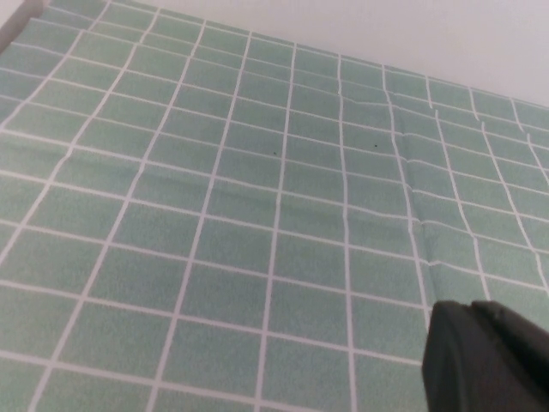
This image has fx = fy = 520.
Checking: how far is point (304, 359) from my camera right now?
278 mm
What depth does the camera see point (474, 381) at?
79 mm
Who's farther from the camera here, point (311, 381) or point (502, 329)?
point (311, 381)
